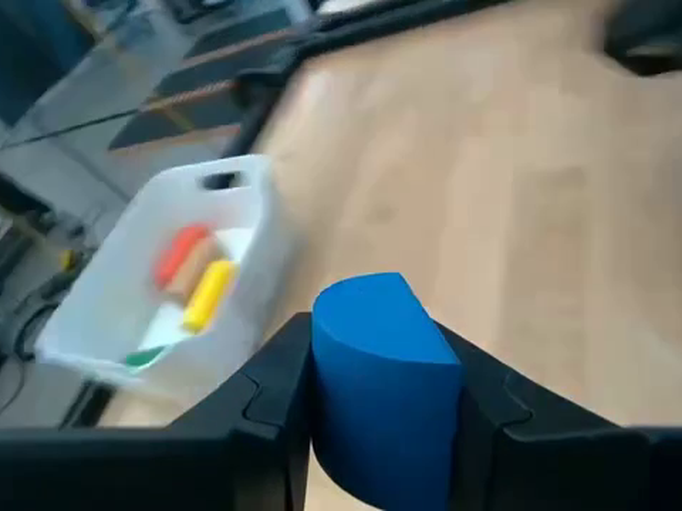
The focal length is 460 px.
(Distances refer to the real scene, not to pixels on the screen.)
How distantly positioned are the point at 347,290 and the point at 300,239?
32.0 cm

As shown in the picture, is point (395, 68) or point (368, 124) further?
point (395, 68)

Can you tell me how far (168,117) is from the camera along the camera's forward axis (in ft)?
9.973

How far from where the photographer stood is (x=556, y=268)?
0.299m

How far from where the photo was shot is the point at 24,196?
2601 millimetres

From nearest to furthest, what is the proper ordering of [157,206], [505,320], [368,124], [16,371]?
[505,320]
[157,206]
[368,124]
[16,371]

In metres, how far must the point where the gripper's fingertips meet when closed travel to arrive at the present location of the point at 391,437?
0.038

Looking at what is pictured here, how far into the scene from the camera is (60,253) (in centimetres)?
241.2

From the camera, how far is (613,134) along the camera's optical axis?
354mm

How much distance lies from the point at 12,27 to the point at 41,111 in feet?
2.252

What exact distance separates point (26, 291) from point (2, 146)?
6.606 ft

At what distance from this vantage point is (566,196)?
0.333 m

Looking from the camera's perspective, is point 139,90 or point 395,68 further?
point 139,90

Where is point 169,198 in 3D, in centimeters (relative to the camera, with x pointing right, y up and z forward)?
(-16.3, 5.5, 42.8)

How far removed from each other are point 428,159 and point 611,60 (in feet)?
0.580

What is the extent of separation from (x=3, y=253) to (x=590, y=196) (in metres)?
3.068

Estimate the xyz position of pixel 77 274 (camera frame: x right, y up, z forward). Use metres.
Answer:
(-1.318, -0.095, 2.210)

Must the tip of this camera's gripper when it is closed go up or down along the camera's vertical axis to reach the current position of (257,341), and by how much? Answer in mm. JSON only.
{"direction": "down", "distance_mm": 46}

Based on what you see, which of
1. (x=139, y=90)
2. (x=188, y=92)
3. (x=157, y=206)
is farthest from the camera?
(x=139, y=90)

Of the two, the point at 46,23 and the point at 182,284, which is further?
the point at 46,23

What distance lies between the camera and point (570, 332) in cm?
27.0

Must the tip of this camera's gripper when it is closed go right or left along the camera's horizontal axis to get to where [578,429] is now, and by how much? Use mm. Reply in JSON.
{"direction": "right", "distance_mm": 27}

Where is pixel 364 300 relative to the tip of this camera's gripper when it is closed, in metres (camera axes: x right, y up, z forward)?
(0.001, 0.011, -0.018)

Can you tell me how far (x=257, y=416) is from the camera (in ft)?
0.199

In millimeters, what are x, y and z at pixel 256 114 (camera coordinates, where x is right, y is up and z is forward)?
(-107, 178, 576)

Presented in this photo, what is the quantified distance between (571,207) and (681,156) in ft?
0.248

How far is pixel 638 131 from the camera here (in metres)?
0.345
